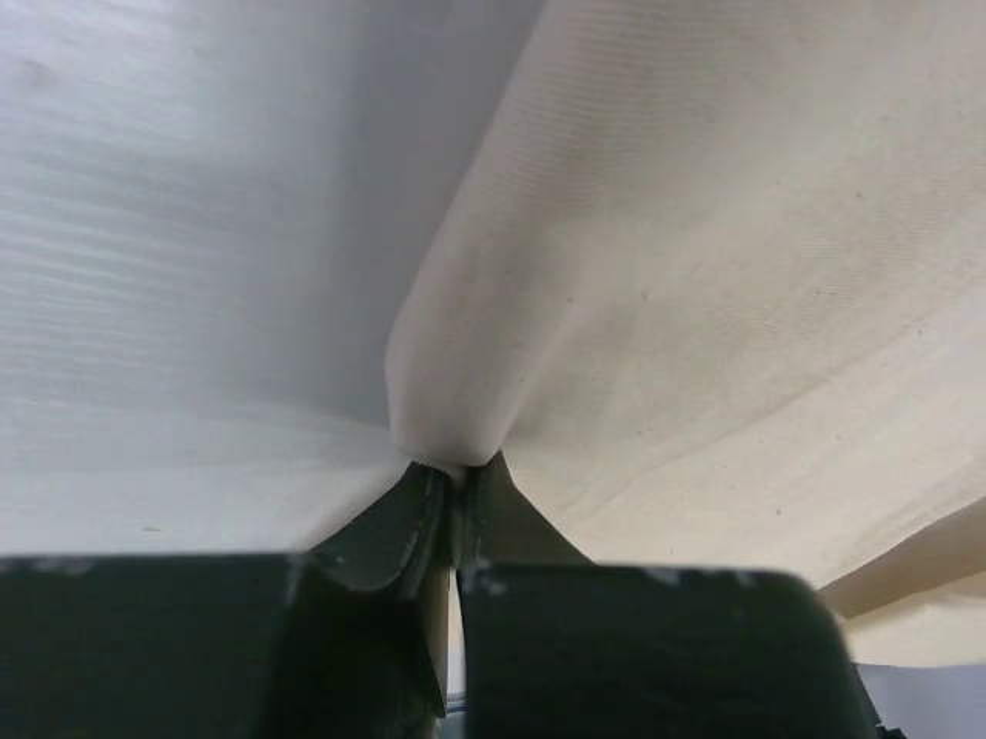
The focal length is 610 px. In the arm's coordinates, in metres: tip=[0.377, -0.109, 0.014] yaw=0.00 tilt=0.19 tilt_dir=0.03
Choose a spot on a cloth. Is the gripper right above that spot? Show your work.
Cloth: at (700, 296)
Where the gripper would land: (469, 444)
Offset right in the picture ≈ 0.051 m
Offset up in the picture ≈ 0.037 m
Picture right, in the arm's axes = (cos(yaw), sin(yaw)) = (cos(0.00), sin(0.00)) = (1.000, 0.000)
Picture up, in the arm's axes = (-sin(yaw), cos(yaw)) = (0.000, 1.000)
Move = offset right × picture right + offset up × picture up = 0.051 × (1.000, 0.000) + 0.037 × (0.000, 1.000) = (0.051, 0.037) m
Target = tip + move = (0.377, -0.109) + (0.051, 0.037) = (0.428, -0.072) m
Length of the move = √(0.051² + 0.037²) = 0.063 m
Lined up (within 0.02 m)? 0.063 ≥ 0.02, so no
